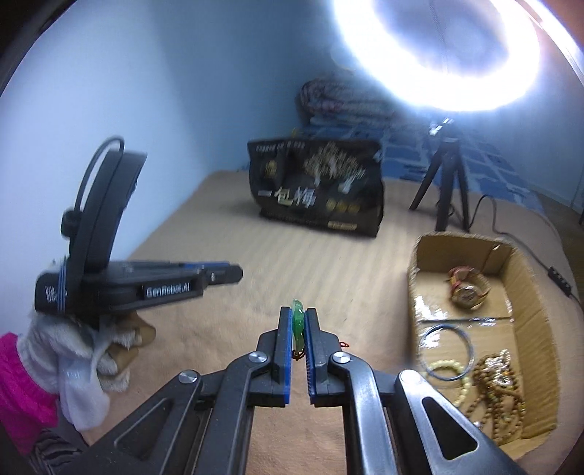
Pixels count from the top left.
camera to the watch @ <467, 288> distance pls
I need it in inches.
8.0 inches.
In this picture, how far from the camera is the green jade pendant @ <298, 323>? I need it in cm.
11.8 centimeters.
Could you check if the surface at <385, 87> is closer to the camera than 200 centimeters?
Yes.
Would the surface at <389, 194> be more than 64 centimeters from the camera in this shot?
No.
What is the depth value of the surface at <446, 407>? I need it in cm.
4.6 centimeters.
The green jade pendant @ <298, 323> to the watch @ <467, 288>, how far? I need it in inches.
8.6 inches.
